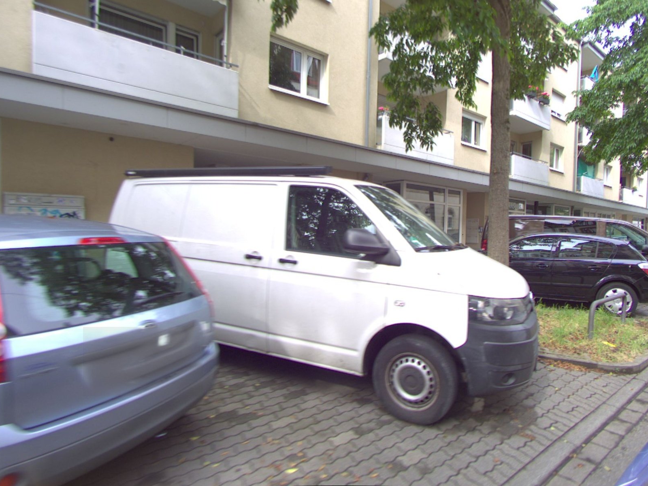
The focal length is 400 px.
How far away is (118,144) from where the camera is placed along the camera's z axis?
8.20m

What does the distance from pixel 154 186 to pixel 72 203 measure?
154 inches

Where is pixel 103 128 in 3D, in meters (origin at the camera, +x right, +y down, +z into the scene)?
(-4.15, -2.08, 7.79)

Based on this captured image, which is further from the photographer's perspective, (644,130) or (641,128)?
(644,130)

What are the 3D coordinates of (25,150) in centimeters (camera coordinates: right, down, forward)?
(-524, -157, 731)

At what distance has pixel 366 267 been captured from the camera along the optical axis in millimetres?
3256

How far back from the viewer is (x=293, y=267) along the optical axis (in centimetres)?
356

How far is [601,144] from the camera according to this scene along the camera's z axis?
1627 cm

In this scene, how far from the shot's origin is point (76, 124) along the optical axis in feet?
24.8

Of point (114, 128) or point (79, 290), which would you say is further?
point (114, 128)

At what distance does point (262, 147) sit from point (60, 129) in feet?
12.4

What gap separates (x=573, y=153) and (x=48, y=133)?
24416 millimetres

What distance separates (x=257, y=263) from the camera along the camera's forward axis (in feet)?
12.3

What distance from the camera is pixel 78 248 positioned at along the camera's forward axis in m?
2.19

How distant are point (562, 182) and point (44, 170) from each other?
23087mm

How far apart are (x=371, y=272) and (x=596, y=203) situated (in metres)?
23.9

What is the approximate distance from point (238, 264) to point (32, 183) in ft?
19.0

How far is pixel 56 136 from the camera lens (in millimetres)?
7584

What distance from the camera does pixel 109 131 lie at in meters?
7.99

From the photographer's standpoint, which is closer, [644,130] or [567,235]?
[567,235]

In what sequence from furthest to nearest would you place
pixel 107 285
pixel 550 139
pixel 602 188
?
pixel 602 188 > pixel 550 139 > pixel 107 285

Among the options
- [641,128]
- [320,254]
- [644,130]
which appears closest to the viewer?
[320,254]

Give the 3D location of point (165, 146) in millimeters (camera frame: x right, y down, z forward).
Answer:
(-3383, -1990, 8775)
